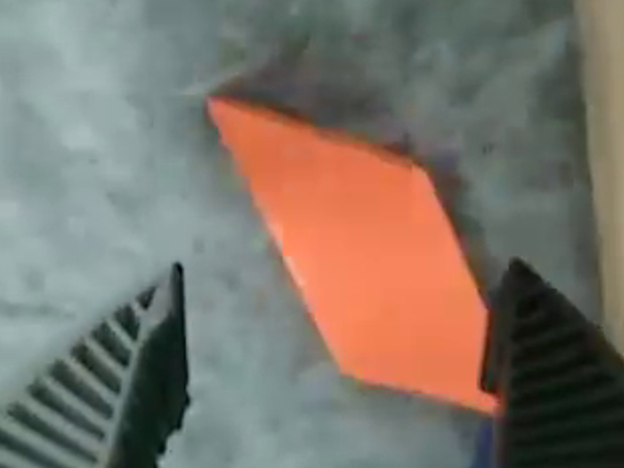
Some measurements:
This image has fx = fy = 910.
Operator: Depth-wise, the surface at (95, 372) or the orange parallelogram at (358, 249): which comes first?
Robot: The surface at (95, 372).
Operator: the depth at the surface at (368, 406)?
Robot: 6.3 inches.
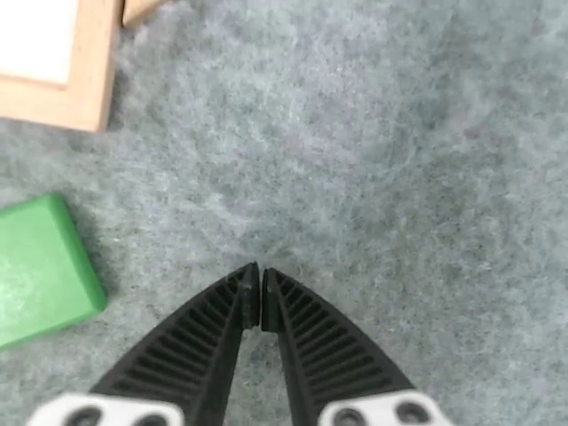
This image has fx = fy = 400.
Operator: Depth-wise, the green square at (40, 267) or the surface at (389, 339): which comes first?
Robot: The green square at (40, 267).
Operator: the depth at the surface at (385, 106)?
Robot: 5.0 inches.
